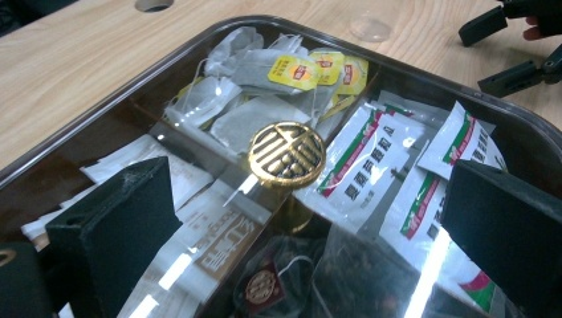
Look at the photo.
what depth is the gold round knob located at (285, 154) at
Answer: I'd estimate 11.7 cm.
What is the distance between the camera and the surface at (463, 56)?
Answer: It's 30.3 cm away.
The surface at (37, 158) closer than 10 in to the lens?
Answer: Yes
